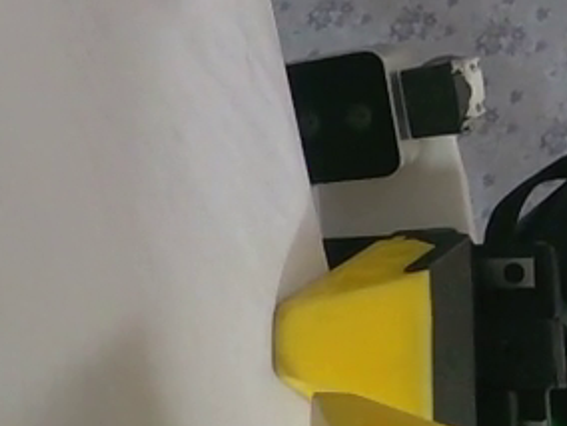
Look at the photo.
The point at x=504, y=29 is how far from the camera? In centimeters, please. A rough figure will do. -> 79 cm.
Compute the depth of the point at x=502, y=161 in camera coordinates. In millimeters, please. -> 790 mm.
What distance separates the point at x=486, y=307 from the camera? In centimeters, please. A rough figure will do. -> 24 cm.
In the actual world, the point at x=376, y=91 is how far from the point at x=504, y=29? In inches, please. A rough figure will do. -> 23 in.
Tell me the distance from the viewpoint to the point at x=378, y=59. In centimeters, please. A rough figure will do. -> 25 cm.
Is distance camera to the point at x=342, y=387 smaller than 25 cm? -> Yes.
